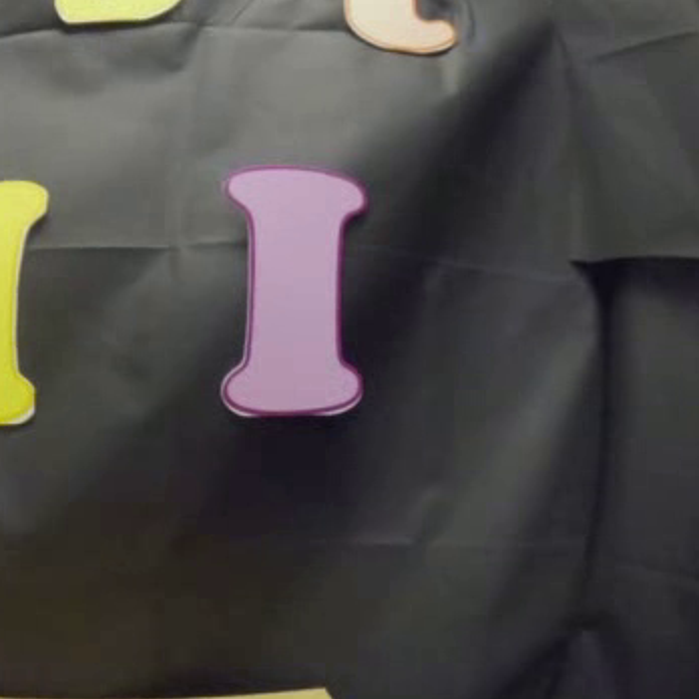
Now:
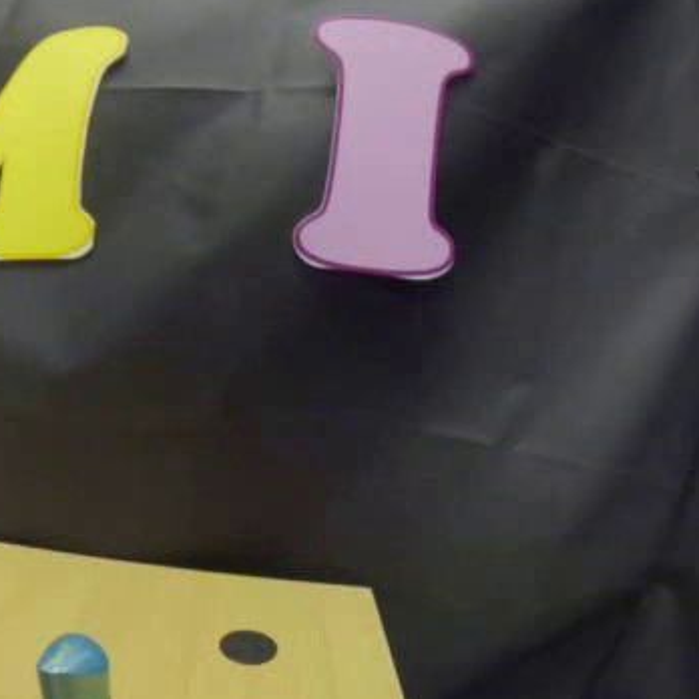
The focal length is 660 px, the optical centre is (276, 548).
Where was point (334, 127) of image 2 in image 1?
[248, 283]
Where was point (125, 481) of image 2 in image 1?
[91, 625]
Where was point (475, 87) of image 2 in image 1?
[368, 224]
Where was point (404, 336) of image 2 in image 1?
[326, 462]
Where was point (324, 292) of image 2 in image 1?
[252, 435]
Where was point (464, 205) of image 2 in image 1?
[367, 333]
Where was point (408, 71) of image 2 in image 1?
[310, 219]
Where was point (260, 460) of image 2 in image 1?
[213, 591]
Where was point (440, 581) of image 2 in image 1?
[385, 670]
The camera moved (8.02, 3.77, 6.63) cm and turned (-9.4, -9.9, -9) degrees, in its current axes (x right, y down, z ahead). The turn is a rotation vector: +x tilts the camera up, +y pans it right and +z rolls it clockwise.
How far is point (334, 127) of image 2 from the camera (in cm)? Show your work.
Match in image 1: (248, 283)
Lens distortion: too large to triangulate
Estimated depth ≈ 54.0 cm
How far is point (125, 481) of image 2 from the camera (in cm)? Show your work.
Match in image 1: (91, 625)
Lens distortion: too large to triangulate
Estimated depth ≈ 73.4 cm
